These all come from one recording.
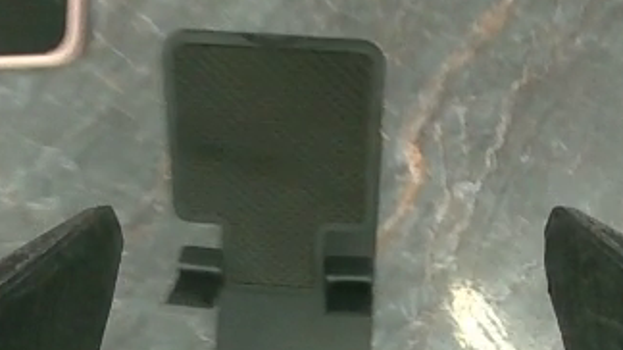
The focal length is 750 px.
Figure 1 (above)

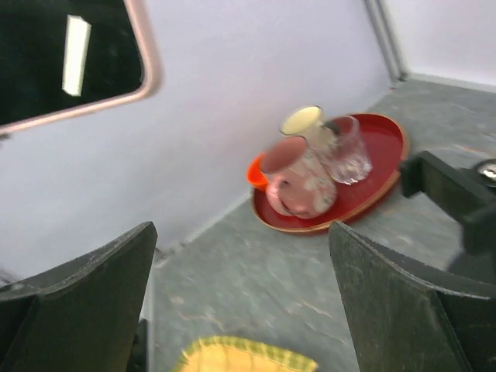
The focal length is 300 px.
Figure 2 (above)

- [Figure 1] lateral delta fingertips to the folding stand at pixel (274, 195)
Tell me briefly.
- It's 19 mm left.
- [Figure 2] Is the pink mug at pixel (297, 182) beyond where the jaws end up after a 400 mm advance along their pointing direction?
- no
